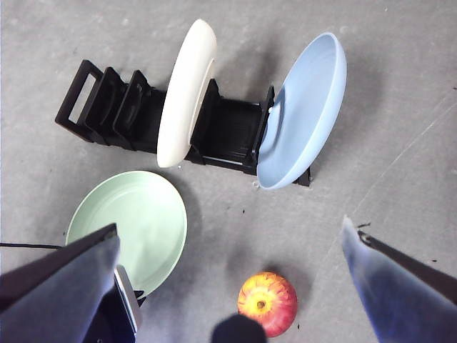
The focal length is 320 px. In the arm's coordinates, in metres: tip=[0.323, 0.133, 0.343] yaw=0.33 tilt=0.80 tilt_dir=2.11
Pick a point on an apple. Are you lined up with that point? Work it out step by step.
Apple: pixel (268, 302)
Where the gripper would land, going straight down: (281, 282)
Offset right in the image ≈ -0.016 m
Offset up in the image ≈ -0.022 m
Image right, in the arm's axes = (cos(yaw), sin(yaw)) = (cos(0.33), sin(0.33)) = (0.946, 0.324)
Image up, in the arm's axes = (-sin(yaw), cos(yaw)) = (-0.324, 0.946)
Move = offset right · image right + offset up · image up = -0.016 · (0.946, 0.324) + (-0.022) · (-0.324, 0.946) = (-0.008, -0.026) m
Target = tip + move = (0.323, 0.133) + (-0.008, -0.026) = (0.315, 0.107) m
Distance to move = √((-0.008)² + (-0.026)²) = 0.027 m
Lined up (within 0.02 m)? 0.027 ≥ 0.02, so no
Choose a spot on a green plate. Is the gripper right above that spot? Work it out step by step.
Green plate: pixel (129, 222)
Where the gripper would land, going straight down: (281, 282)
Offset right in the image ≈ -0.237 m
Offset up in the image ≈ 0.095 m
Image right, in the arm's axes = (cos(yaw), sin(yaw)) = (cos(0.33), sin(0.33)) = (0.946, 0.324)
Image up, in the arm's axes = (-sin(yaw), cos(yaw)) = (-0.324, 0.946)
Move = offset right · image right + offset up · image up = -0.237 · (0.946, 0.324) + 0.095 · (-0.324, 0.946) = (-0.255, 0.013) m
Target = tip + move = (0.323, 0.133) + (-0.255, 0.013) = (0.068, 0.146) m
Distance to move = √((-0.255)² + 0.013²) = 0.255 m
Lined up (within 0.02 m)? 0.255 ≥ 0.02, so no
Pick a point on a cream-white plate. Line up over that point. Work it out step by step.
Cream-white plate: pixel (187, 88)
Where the gripper would land, going straight down: (281, 282)
Offset right in the image ≈ -0.078 m
Offset up in the image ≈ 0.184 m
Image right, in the arm's axes = (cos(yaw), sin(yaw)) = (cos(0.33), sin(0.33)) = (0.946, 0.324)
Image up, in the arm's axes = (-sin(yaw), cos(yaw)) = (-0.324, 0.946)
Move = offset right · image right + offset up · image up = -0.078 · (0.946, 0.324) + 0.184 · (-0.324, 0.946) = (-0.133, 0.149) m
Target = tip + move = (0.323, 0.133) + (-0.133, 0.149) = (0.190, 0.282) m
Distance to move = √((-0.133)² + 0.149²) = 0.200 m
Lined up to begin with (within 0.02 m)? 0.200 ≥ 0.02, so no
